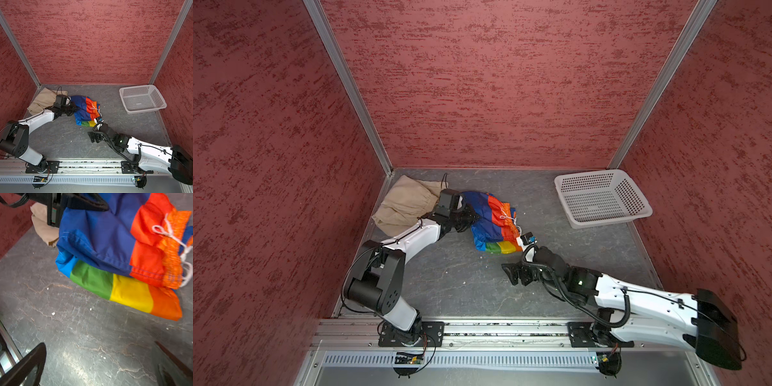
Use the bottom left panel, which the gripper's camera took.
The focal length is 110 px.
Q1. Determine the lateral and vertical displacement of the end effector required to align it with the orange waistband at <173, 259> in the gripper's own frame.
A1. To face the orange waistband at <173, 259> head-on, the hand should translate 0.140 m to the right and 0.041 m up.

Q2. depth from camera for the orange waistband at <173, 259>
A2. The estimated depth of the orange waistband at <173, 259> from the camera is 0.195 m.

